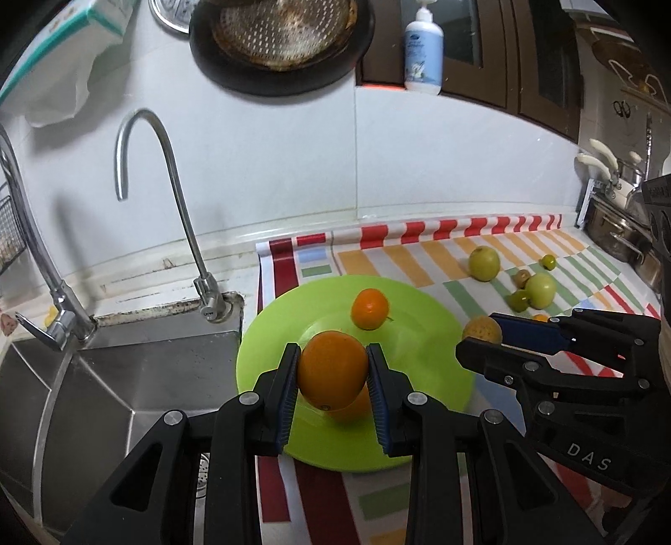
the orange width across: 0.03 m
